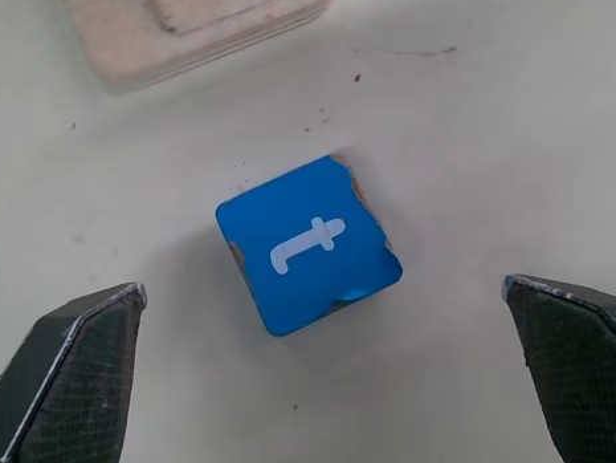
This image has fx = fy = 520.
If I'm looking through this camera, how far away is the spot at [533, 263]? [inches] It's 4.5in away.
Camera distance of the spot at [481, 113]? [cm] The spot at [481, 113] sits about 12.4cm away.
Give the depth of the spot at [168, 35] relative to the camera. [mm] Its depth is about 123mm.
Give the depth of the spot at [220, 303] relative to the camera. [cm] I'd estimate 11.2cm.
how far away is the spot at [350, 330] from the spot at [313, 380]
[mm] ~13mm
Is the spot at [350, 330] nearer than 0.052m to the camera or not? No.
